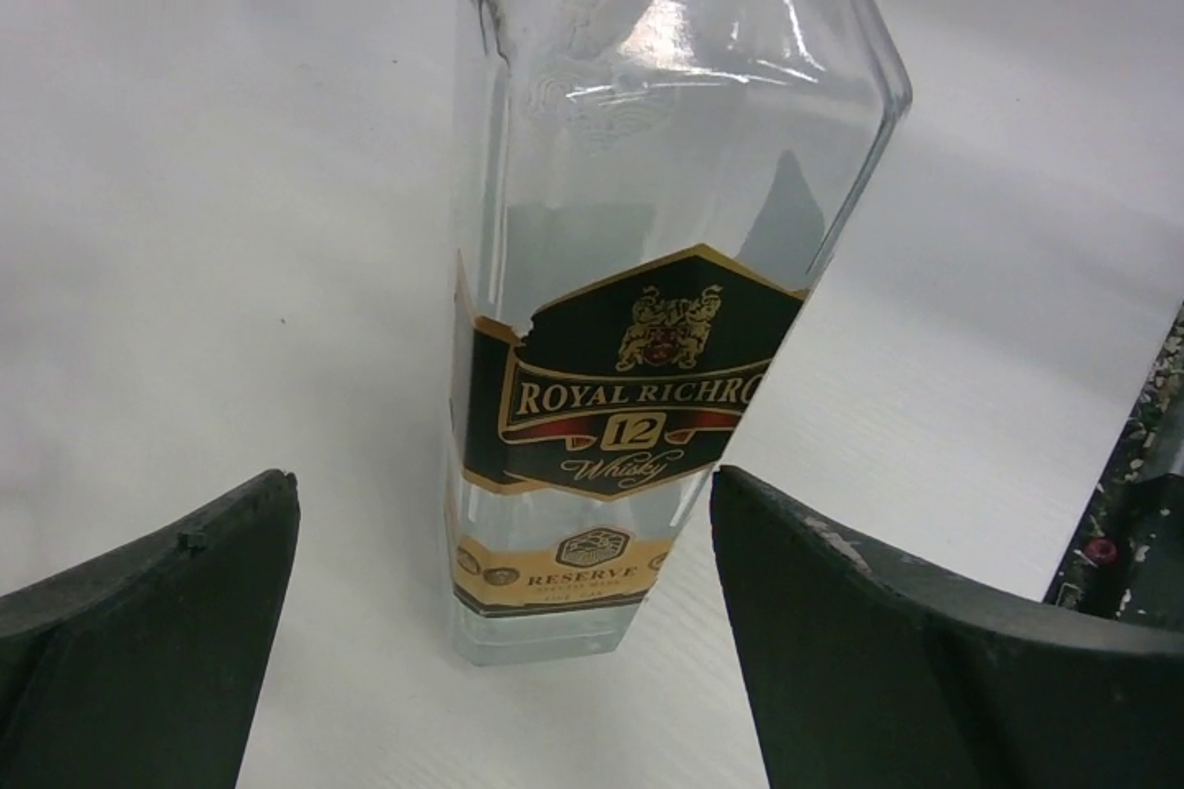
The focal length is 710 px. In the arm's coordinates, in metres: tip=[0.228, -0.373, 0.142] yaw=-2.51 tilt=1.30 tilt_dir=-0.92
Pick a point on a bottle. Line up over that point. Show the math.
Bottle: at (676, 124)
Going straight down, the gripper lands at: (503, 489)
Gap right in the picture ≈ 0.031 m
Gap up in the picture ≈ 0.032 m
Picture right, in the arm's axes = (cos(yaw), sin(yaw)) = (cos(-2.51), sin(-2.51)) = (-0.807, -0.590)
Picture up, in the arm's axes = (-sin(yaw), cos(yaw)) = (0.590, -0.807)
Move = gap right × picture right + gap up × picture up = 0.031 × (-0.807, -0.590) + 0.032 × (0.590, -0.807) = (-0.006, -0.044) m
Target = tip + move = (0.228, -0.373) + (-0.006, -0.044) = (0.222, -0.417) m
Distance to move = √((-0.006)² + (-0.044)²) = 0.044 m
Lined up already (within 0.02 m)? 0.044 ≥ 0.02, so no
